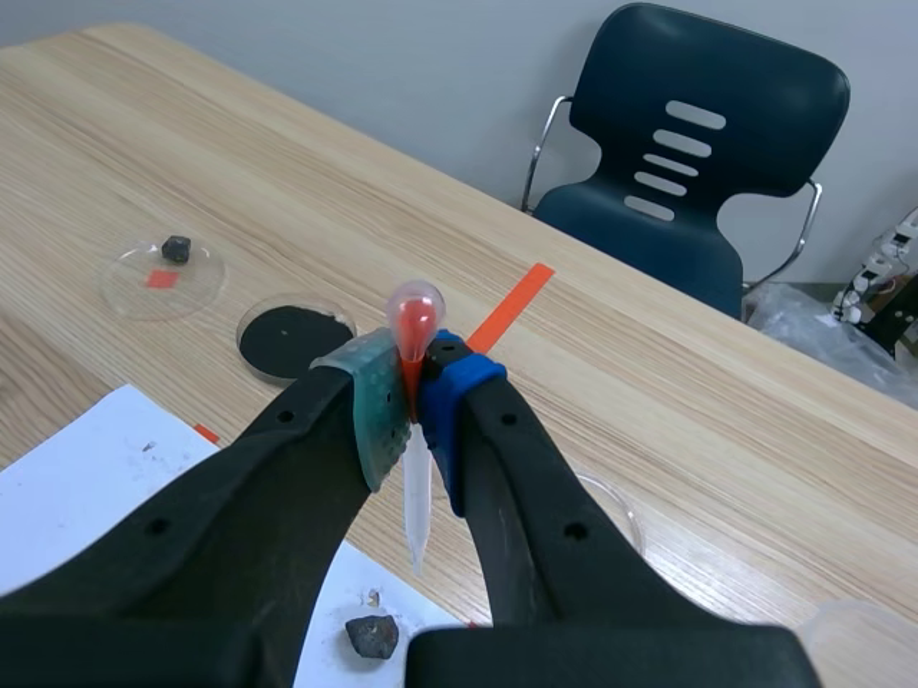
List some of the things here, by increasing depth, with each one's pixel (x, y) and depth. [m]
- black rock: [370, 637], 0.296 m
- white paper sheet: [99, 467], 0.345 m
- petri dish: [849, 642], 0.359 m
- petri dish: [613, 502], 0.394 m
- petri dish: [278, 338], 0.433 m
- petri dish: [139, 283], 0.446 m
- black rock: [175, 250], 0.457 m
- red tape strip: [515, 303], 0.507 m
- dark blue chair: [686, 113], 1.009 m
- clear plastic bag: [783, 313], 1.562 m

